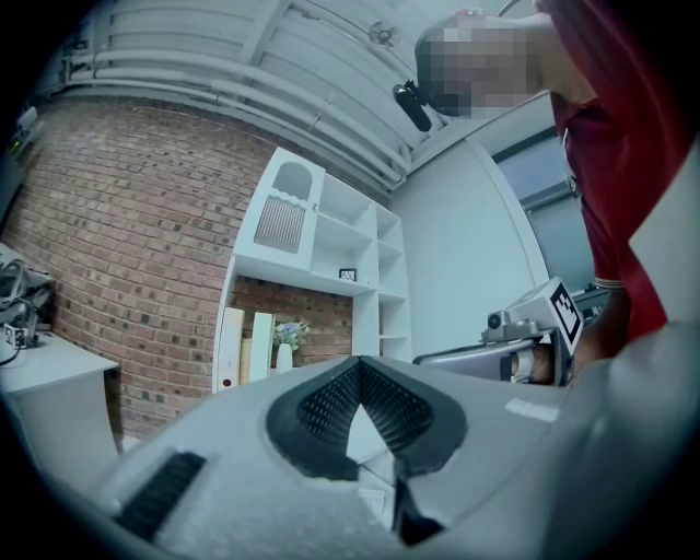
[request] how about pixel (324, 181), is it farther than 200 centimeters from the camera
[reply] No.
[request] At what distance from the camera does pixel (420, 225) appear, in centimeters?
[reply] 158.5 centimeters.
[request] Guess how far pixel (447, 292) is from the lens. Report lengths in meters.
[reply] 1.251 meters.
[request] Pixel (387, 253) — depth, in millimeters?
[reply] 1197 millimeters.
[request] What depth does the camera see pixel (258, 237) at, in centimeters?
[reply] 58.6 centimeters.
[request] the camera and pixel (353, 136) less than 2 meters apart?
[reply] Yes.
